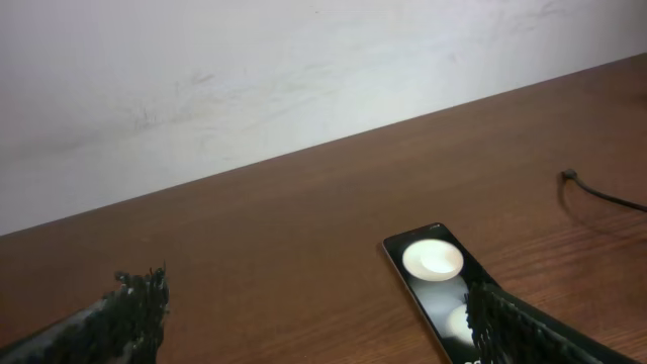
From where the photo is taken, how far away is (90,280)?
41.8 centimetres

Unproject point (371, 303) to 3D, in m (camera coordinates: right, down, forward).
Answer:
(0.043, 0.110, 0.299)

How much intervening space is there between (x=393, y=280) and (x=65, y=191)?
0.590 metres

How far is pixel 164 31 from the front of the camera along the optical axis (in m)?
0.502

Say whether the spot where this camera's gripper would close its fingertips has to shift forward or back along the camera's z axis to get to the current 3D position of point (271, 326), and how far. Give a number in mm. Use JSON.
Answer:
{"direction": "forward", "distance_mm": 206}

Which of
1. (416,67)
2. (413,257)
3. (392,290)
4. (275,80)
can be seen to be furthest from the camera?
(416,67)

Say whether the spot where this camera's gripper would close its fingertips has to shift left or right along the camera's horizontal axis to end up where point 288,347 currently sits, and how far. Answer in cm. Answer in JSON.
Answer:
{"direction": "left", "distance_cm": 2.9}

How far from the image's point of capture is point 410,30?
22.85 inches

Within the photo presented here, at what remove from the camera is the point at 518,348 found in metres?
0.078

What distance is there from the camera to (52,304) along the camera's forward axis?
39.2 centimetres

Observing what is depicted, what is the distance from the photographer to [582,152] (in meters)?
0.435

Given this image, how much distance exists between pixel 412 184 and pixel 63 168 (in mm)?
580

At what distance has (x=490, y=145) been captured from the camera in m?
0.503

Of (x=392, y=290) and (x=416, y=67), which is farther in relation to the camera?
(x=416, y=67)

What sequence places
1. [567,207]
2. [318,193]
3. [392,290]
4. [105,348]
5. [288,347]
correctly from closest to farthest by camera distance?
1. [105,348]
2. [288,347]
3. [392,290]
4. [567,207]
5. [318,193]

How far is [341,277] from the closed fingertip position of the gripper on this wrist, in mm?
248

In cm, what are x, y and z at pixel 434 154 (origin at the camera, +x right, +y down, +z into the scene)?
(17.3, -4.5, 51.5)

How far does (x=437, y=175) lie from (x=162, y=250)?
0.393 metres

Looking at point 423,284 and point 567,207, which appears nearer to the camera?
point 423,284

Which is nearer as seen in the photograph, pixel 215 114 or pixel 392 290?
pixel 392 290

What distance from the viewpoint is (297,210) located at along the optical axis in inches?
18.06

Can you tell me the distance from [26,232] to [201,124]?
36.6 centimetres

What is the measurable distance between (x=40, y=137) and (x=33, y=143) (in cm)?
1.6

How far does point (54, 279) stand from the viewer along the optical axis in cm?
43.7

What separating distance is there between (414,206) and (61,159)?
0.580 m

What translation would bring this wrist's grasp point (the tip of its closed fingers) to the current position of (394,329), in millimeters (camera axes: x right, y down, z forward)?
(60, 88, 177)

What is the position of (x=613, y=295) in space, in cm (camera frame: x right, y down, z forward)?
(22.8, 8.9, 25.7)
